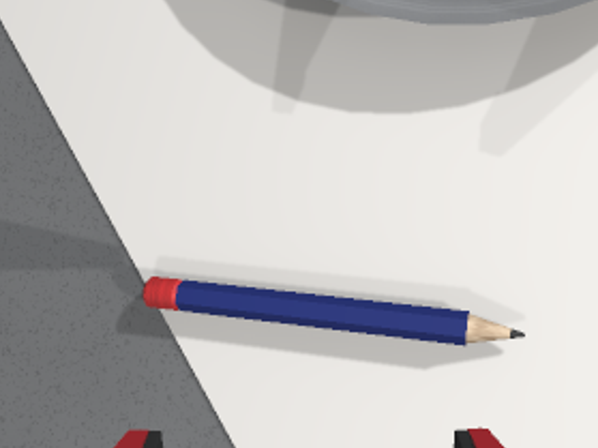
Comparing how far the pencil seen at [324, 311] and the surface at [193, 22] are from the camera, the farther is the surface at [193, 22].
Measured in 3D, the distance from the pencil seen at [324, 311] to the surface at [363, 101] is 6.4 cm.
Of the surface at [65, 69] and the surface at [307, 363], the one in front from the camera's view is the surface at [307, 363].
The distance from the surface at [65, 69] to the surface at [534, 82] is 15.2 cm.
The straight-line distance between the surface at [193, 22] and the surface at [163, 296] is 8.9 cm.
The 3D distance between the surface at [307, 363] and the surface at [350, 50] comes to 9.5 cm.
From where the picture was taken, the surface at [534, 82] is about 20.9 cm away.
